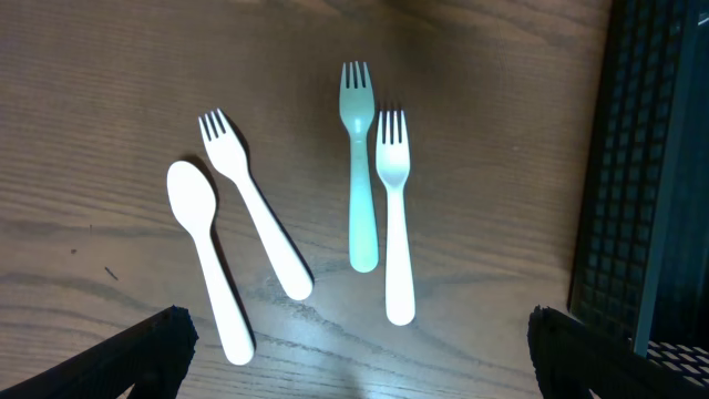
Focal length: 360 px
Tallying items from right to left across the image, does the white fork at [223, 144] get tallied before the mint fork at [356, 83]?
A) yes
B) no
B
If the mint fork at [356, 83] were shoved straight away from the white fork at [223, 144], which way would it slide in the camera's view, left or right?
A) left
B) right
B
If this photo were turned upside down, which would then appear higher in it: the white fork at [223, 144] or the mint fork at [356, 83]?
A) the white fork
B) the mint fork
A
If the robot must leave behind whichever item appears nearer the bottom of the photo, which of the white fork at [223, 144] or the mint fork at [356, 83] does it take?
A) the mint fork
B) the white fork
A
